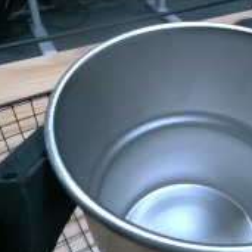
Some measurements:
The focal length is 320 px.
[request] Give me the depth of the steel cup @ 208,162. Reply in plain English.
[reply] The depth at the steel cup @ 208,162 is 0.114 metres.
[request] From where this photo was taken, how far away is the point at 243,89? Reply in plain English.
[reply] The depth at the point at 243,89 is 0.096 metres.
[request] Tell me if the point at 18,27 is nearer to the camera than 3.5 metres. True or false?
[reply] True
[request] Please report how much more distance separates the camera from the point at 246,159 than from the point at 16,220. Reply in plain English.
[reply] The additional distance from the camera to the point at 246,159, beyond the point at 16,220, is 0.038 metres.
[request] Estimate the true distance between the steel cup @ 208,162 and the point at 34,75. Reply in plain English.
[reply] The straight-line distance between the steel cup @ 208,162 and the point at 34,75 is 0.317 metres.
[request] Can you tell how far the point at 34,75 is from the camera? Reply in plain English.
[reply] The z-distance from the camera to the point at 34,75 is 0.391 metres.
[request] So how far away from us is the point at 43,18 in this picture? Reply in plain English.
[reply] The point at 43,18 sits 1.860 metres from the camera.
